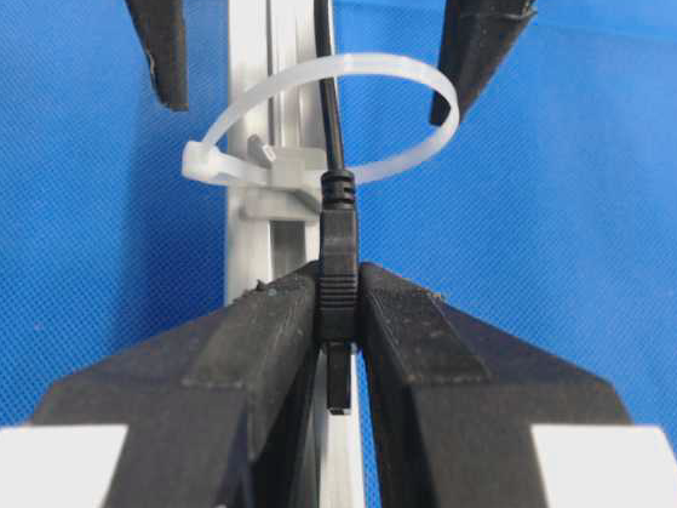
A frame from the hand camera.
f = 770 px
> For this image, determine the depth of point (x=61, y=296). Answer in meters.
I'd estimate 0.195 meters.
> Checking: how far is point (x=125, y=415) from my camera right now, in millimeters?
Looks like 72 millimeters.
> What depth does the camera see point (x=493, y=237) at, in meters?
0.225 meters or so.
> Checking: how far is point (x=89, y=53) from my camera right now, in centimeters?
Maybe 22.9 centimeters.
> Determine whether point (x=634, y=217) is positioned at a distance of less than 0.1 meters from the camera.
no
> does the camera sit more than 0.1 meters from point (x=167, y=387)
no
